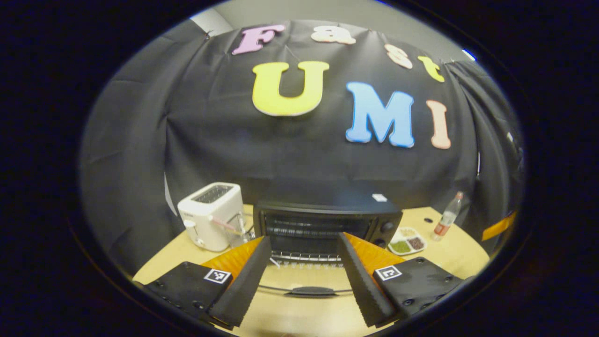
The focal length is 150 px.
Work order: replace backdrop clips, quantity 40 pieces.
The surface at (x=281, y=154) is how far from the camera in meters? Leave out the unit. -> 0.606
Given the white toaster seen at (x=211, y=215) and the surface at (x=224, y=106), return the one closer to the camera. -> white toaster seen at (x=211, y=215)
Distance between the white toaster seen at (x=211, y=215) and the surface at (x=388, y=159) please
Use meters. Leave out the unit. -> 0.702
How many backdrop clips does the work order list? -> The work order lists 40 pieces.
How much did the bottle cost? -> Can't tell from the photo.
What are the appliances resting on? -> A light wooden table.
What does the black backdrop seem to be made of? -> Fabric, it seems.
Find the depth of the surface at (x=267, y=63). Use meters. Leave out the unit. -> 0.495
